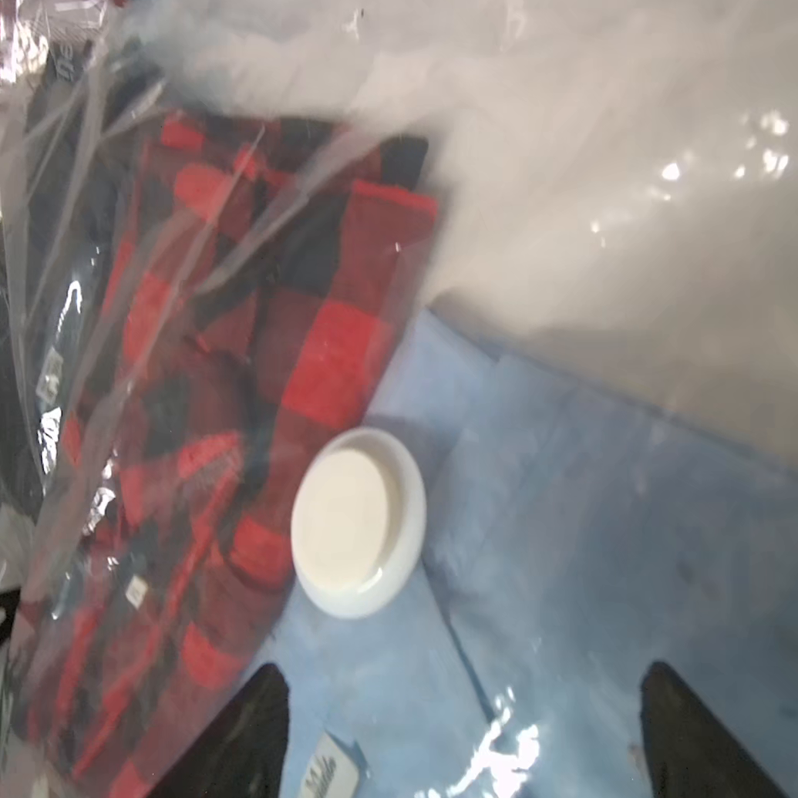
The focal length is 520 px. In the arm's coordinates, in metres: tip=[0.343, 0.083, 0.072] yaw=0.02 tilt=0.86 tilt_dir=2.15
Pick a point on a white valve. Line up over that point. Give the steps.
White valve: pixel (358, 522)
Where the gripper would land: (562, 638)
Error right in the picture ≈ -0.051 m
Error up in the picture ≈ 0.028 m
Picture right, in the arm's axes = (cos(yaw), sin(yaw)) = (cos(0.02), sin(0.02)) = (1.000, 0.020)
Picture up, in the arm's axes = (-sin(yaw), cos(yaw)) = (-0.020, 1.000)
Move = error right × picture right + error up × picture up = -0.051 × (1.000, 0.020) + 0.028 × (-0.020, 1.000) = (-0.052, 0.027) m
New position = tip + move = (0.343, 0.083) + (-0.052, 0.027) = (0.291, 0.110) m
Length of the move = √((-0.052)² + 0.027²) = 0.059 m
Already lined up (within 0.02 m)? 0.059 ≥ 0.02, so no
